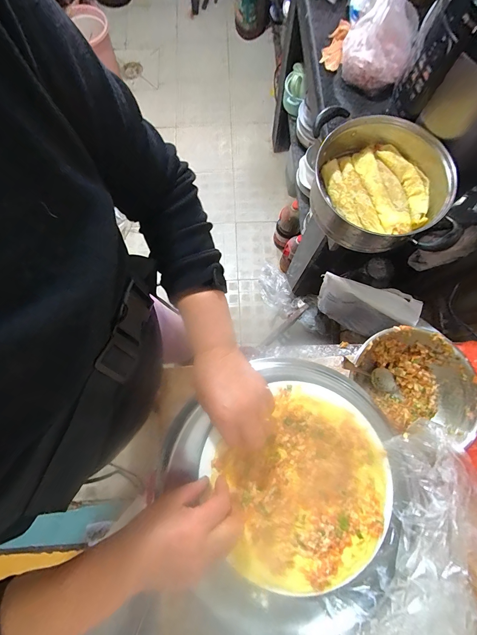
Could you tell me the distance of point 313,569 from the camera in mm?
333

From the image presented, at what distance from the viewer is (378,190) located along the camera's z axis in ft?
1.901

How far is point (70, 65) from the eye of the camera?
6.94 inches

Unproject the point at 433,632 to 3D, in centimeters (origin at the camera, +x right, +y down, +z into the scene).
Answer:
(20.0, 32.4, 29.7)

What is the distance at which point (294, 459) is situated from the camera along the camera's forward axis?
0.371 metres

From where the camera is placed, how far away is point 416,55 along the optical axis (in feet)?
1.643

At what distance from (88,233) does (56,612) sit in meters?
0.306

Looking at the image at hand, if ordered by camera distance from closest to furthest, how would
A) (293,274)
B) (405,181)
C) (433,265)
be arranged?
(405,181), (433,265), (293,274)

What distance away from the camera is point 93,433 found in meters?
0.225

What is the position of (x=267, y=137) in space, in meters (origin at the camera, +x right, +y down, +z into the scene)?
(0.146, -0.909, 1.436)

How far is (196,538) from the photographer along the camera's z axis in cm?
28.0

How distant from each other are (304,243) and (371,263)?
30.0cm

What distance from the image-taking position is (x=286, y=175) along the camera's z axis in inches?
54.88

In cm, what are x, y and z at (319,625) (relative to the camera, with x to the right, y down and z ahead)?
(8.9, 33.9, 31.7)

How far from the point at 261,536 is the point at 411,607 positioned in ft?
0.518

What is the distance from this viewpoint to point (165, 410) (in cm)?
47.6

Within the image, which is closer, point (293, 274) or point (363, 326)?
point (363, 326)

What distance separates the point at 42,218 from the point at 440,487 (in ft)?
1.535

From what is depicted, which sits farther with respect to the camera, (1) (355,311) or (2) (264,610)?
(1) (355,311)

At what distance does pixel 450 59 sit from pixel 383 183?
0.629 feet

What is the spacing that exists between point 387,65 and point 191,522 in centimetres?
87.2

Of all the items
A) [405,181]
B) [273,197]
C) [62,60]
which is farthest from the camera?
[273,197]

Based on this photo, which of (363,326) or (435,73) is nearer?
(435,73)
